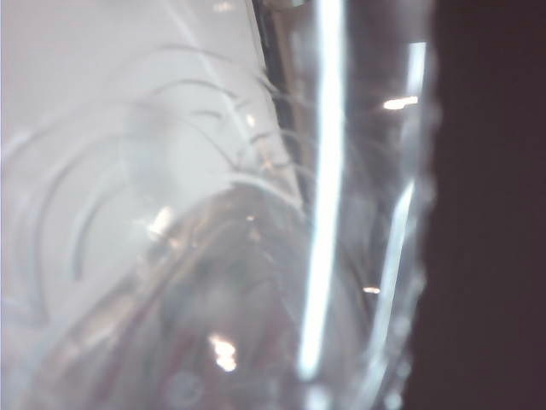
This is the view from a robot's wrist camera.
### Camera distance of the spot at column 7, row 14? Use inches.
Roughly 7.7 inches.

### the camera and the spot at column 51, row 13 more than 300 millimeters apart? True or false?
False.

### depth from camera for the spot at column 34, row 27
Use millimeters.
Roughly 210 millimeters.

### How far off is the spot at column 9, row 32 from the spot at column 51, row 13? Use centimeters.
Roughly 3.2 centimeters.

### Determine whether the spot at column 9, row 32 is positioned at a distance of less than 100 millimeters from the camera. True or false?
False.

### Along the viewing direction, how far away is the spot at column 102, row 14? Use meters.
Roughly 0.253 meters.

